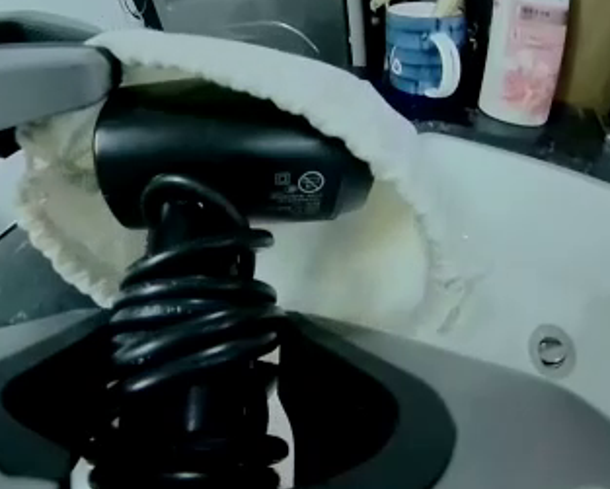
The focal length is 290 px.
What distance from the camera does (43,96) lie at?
0.229 feet

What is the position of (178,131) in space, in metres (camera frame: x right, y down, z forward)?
(-0.045, -0.041, 0.096)

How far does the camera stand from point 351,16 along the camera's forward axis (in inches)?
16.37

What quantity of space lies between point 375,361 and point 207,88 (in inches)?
4.27

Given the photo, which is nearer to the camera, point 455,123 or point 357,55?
point 455,123

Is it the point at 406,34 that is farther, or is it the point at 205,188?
the point at 406,34

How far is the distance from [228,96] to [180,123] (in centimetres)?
2.3

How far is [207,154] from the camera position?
3.95 inches

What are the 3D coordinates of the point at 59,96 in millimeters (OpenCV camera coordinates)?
(-89, -53, 74)

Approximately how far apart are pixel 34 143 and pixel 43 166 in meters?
0.014

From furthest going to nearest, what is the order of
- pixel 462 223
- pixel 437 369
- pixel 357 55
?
1. pixel 357 55
2. pixel 462 223
3. pixel 437 369

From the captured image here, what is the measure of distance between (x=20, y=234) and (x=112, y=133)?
0.770 ft

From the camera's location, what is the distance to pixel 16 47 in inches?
2.24

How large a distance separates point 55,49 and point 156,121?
0.165ft

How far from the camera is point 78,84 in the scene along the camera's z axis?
0.075 metres

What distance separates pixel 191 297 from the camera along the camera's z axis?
3.34 inches

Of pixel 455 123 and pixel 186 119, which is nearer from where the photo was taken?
pixel 186 119

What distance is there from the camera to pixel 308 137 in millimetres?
109

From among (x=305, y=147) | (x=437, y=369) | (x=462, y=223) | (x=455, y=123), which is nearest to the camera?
(x=437, y=369)

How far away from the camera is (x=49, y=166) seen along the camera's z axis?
0.102 metres

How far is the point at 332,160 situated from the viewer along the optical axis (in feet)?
0.372

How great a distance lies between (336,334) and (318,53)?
0.548 meters

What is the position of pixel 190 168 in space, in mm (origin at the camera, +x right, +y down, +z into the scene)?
(-42, -28, 101)
